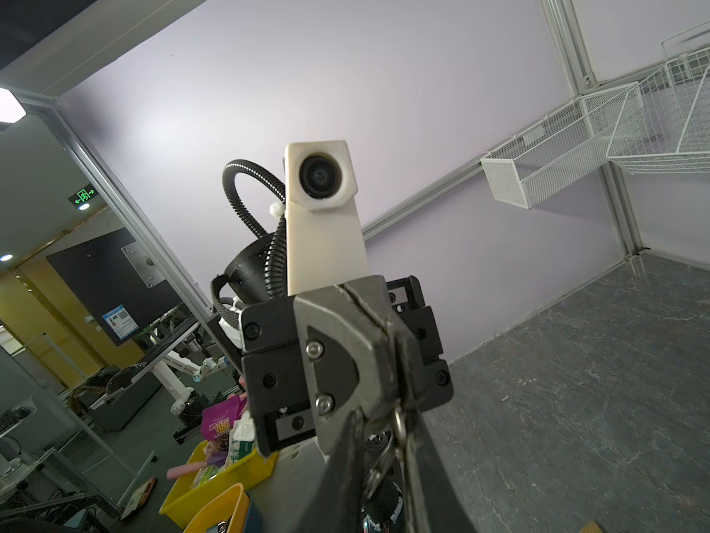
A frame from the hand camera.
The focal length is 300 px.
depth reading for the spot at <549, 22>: 61.8 cm
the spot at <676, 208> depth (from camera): 57.6 cm
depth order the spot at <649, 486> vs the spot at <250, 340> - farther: the spot at <649, 486>
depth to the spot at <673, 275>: 57.6 cm
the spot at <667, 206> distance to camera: 59.2 cm
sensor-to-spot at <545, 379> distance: 56.6 cm
